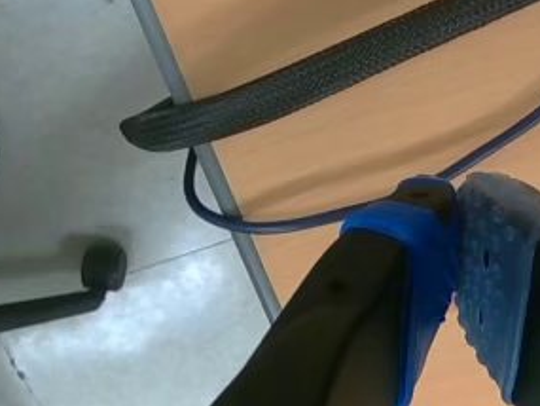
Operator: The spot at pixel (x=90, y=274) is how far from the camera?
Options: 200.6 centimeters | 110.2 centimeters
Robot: 110.2 centimeters
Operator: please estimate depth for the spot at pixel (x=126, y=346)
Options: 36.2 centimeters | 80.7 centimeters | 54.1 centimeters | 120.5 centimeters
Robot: 120.5 centimeters
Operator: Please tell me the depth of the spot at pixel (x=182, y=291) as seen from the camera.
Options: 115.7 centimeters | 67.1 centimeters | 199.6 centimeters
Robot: 115.7 centimeters
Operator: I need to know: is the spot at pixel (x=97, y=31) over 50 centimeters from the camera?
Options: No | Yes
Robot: Yes
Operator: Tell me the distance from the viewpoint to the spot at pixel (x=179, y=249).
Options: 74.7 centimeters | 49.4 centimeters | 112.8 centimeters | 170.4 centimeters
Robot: 112.8 centimeters
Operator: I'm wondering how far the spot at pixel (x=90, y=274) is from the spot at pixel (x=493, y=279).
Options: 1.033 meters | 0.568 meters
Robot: 1.033 meters
